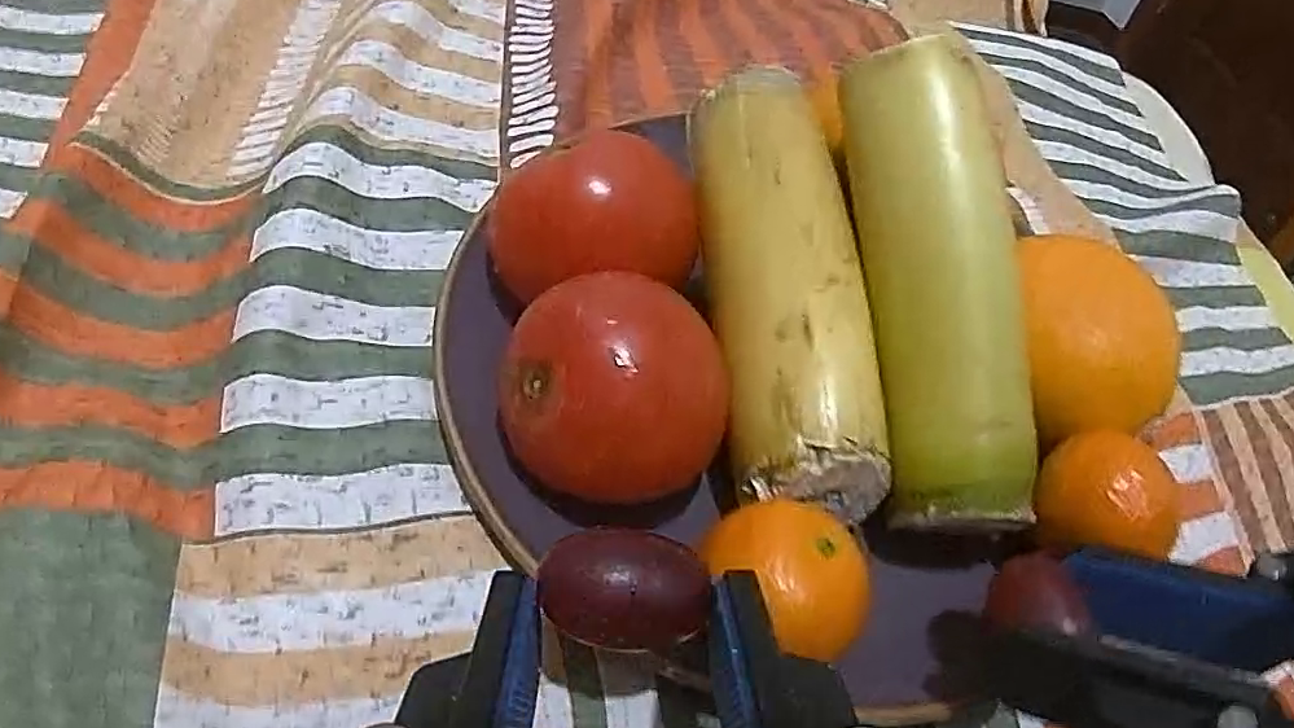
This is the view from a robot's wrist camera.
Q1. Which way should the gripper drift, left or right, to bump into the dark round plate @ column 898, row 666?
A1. right

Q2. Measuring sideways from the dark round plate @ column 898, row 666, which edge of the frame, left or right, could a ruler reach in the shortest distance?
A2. right

